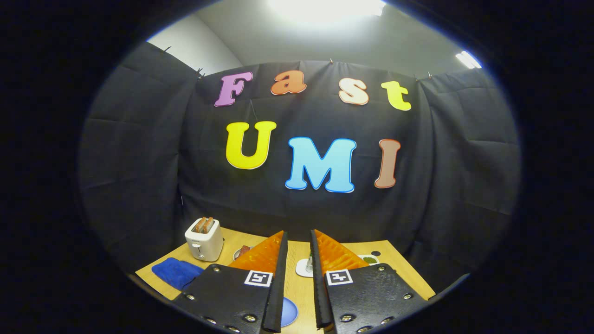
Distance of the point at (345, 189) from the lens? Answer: Roughly 28.8 in.
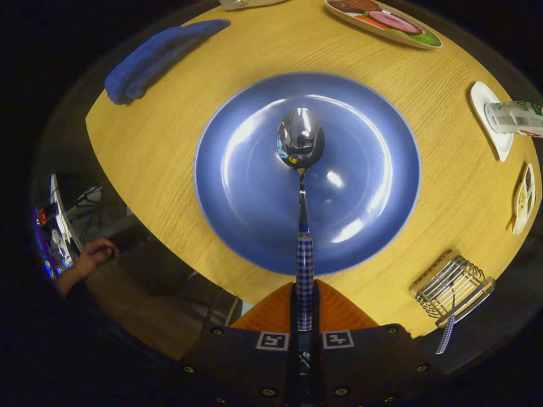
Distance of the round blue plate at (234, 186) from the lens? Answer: Roughly 6.9 in.
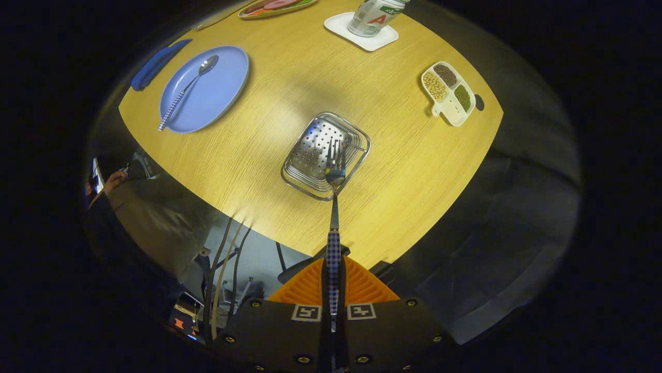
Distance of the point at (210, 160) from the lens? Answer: Roughly 9.4 in.
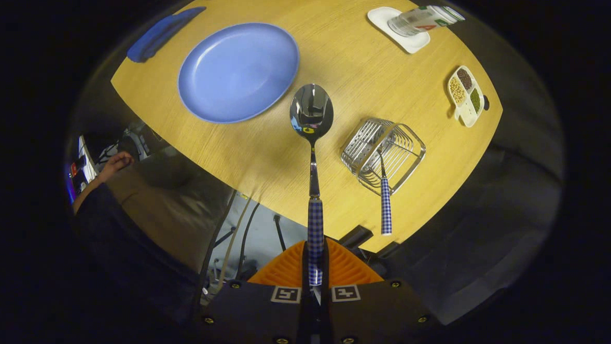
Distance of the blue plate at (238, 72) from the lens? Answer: Roughly 8.4 in.
